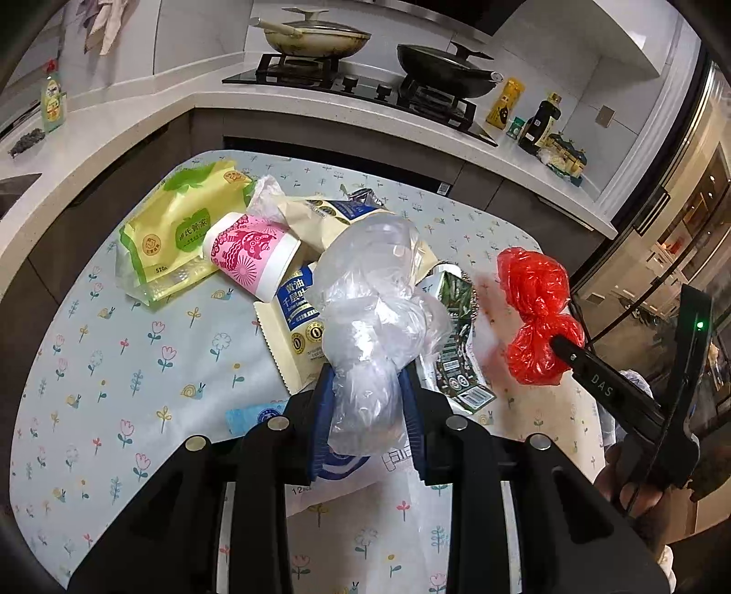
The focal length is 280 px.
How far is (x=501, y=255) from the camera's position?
0.940 feet

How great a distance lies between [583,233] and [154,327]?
107.6cm

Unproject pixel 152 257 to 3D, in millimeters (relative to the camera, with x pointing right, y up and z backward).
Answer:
(-188, 34, -193)

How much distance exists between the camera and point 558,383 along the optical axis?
0.213m

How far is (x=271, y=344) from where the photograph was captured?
20.8 cm

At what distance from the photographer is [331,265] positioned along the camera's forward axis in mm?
134

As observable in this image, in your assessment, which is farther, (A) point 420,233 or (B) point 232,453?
(A) point 420,233

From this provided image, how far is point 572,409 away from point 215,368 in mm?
390

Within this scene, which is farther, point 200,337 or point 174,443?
point 200,337

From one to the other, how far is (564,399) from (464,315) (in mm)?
195

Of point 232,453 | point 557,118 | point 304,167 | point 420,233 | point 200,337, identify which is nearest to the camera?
point 232,453

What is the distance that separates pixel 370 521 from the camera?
15.7 cm

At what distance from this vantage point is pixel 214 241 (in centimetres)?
21.8

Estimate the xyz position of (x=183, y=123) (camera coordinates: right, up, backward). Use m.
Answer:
(-0.429, 0.406, -0.459)

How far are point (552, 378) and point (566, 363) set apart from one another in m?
0.030

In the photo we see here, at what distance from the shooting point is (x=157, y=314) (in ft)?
0.697

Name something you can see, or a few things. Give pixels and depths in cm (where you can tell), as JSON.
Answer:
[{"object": "yellow-green wipes pack", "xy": [178, 233], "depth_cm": 21.2}, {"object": "pink paper cup", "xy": [251, 256], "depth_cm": 22.0}, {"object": "clear plastic bag", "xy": [366, 311]}, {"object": "yellow toast wrapper", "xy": [297, 325], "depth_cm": 20.8}]

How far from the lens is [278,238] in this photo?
0.231 metres
